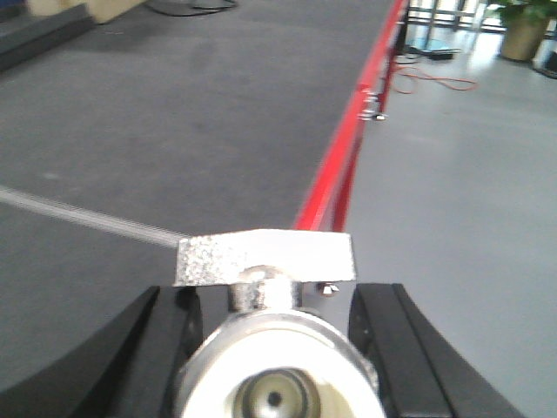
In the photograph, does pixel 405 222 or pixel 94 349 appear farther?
pixel 405 222

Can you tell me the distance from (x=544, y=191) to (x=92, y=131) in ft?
6.847

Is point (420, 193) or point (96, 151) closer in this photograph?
point (96, 151)

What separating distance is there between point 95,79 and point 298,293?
973mm

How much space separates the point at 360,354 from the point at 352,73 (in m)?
1.082

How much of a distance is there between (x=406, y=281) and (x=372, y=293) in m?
1.611

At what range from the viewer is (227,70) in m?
1.128

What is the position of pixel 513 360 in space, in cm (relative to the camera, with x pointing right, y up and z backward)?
(78.8, -54.6, -137.3)

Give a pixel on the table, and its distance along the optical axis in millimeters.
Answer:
[175,114], 833 millimeters

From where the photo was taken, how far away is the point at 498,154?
2303 millimetres

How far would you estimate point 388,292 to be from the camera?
10.7cm

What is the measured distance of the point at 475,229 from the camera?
184.3cm

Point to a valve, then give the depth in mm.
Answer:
(265, 259), 110 mm

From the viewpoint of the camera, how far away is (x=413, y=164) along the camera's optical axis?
7.284ft

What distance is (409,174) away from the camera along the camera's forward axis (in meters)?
2.149

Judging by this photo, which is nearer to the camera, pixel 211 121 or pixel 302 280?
pixel 302 280

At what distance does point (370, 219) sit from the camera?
1878 millimetres

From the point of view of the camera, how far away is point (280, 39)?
1.309 meters

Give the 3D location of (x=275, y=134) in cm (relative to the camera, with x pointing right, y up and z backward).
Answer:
(1.6, 10.7, -83.8)
